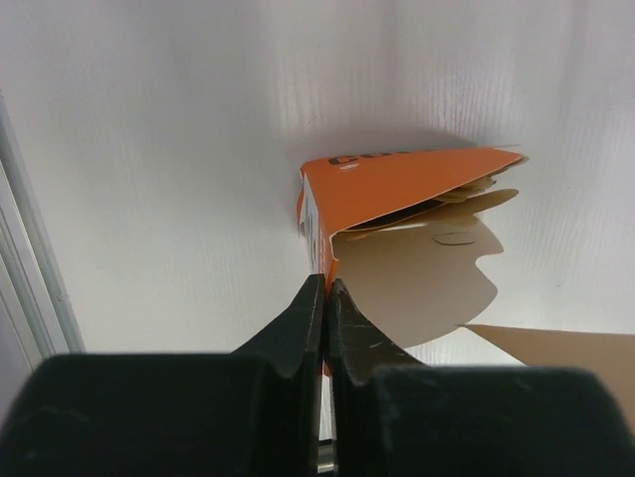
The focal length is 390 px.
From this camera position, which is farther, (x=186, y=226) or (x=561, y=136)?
(x=561, y=136)

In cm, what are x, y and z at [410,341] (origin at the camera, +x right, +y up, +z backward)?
(7.1, -8.3, -31.4)

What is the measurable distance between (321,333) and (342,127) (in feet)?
0.558

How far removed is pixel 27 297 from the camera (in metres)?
0.250

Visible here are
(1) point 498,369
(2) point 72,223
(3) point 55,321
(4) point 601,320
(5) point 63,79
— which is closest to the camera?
(1) point 498,369

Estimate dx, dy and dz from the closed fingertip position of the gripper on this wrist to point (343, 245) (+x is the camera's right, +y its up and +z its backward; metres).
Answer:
(0.014, 0.014, -0.118)

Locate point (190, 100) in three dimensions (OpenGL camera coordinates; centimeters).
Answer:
(-7.6, 8.0, -22.2)

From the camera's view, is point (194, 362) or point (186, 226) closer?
point (194, 362)

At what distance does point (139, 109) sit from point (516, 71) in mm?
234

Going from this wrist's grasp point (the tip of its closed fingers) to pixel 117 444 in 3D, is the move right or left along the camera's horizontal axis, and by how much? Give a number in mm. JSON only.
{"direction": "left", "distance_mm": 17}

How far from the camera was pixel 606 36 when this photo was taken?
24.9 centimetres

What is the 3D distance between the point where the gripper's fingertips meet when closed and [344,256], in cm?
12.3

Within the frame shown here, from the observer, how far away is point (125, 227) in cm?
24.2

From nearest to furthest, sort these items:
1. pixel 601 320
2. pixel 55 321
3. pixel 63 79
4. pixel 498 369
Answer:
pixel 498 369, pixel 63 79, pixel 55 321, pixel 601 320

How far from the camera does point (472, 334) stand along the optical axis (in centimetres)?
32.1

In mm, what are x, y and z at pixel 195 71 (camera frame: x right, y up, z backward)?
(-71, 95, -217)

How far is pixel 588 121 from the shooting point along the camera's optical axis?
0.881 ft

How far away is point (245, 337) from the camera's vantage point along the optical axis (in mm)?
286

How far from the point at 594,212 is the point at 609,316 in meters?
0.108

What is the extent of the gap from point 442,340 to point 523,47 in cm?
22.0

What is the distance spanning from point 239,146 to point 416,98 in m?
0.114

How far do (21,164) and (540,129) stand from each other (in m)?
0.328

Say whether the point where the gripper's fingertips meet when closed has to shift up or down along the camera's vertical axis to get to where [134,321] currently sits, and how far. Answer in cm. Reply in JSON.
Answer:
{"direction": "down", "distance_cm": 3.8}

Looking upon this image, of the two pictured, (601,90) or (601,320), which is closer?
(601,90)

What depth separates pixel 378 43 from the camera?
22.8cm

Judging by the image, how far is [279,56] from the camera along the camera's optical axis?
222 mm

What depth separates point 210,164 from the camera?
23.7 cm
